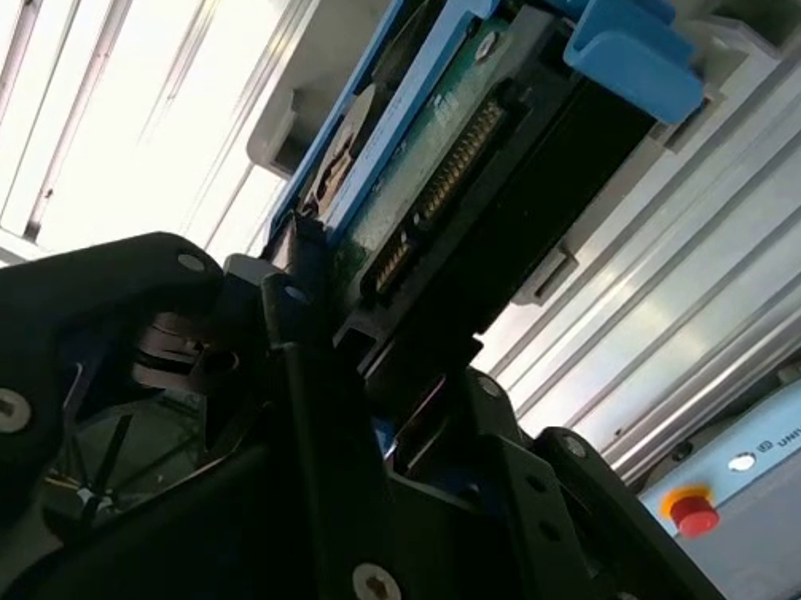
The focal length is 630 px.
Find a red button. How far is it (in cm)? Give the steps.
Pixel: (695, 516)
Endpoints: (685, 497), (704, 534)
Size in the image = sqrt((704 - 685)^2 + (534 - 497)^2) = 42 px
Physical size ≈ 2.9 cm
Distance = focal length * physical size / size in the image = 630 * 2.9 / 42 = 43.5 cm
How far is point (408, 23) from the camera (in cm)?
18.1
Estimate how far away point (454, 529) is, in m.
0.088
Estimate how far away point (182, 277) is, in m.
0.104
